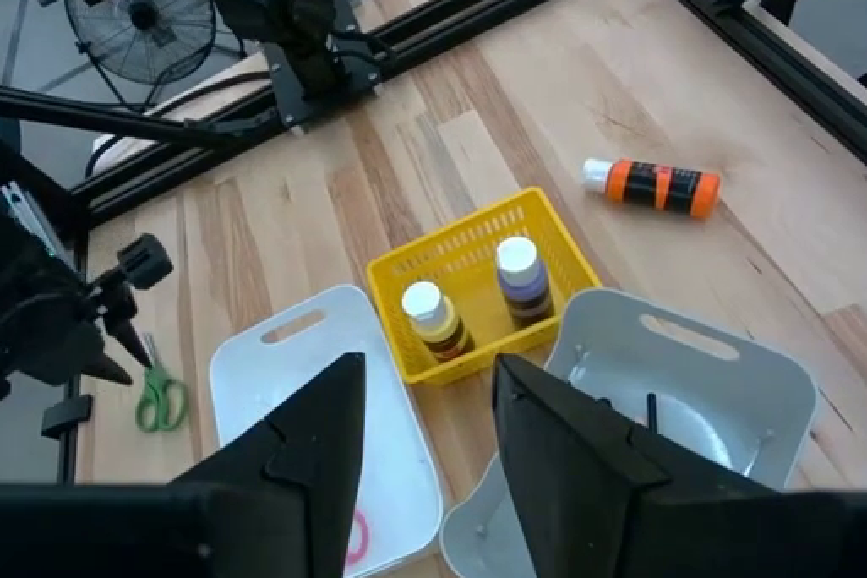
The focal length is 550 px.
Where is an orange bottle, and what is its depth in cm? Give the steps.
Position in the image: (680, 191)
Opposite edges: (646, 205), (653, 164)
Size in the image = sqrt((653 - 646)**2 + (205 - 164)**2) = 42 px
Real size ~ 3.3 cm
Distance from the camera = focal length * real size / size in the image = 550 * 3.3 / 42 = 43.2 cm
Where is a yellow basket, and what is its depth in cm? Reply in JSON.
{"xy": [448, 259], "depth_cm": 46.7}
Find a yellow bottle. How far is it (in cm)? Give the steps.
Position in the image: (430, 310)
Opposite edges: (415, 332), (454, 309)
Size in the image = sqrt((454 - 415)**2 + (332 - 309)**2) = 45 px
Real size ~ 3.1 cm
Distance from the camera = focal length * real size / size in the image = 550 * 3.1 / 45 = 37.9 cm
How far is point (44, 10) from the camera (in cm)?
319.5
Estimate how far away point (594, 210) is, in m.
0.47
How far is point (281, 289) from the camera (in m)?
0.55
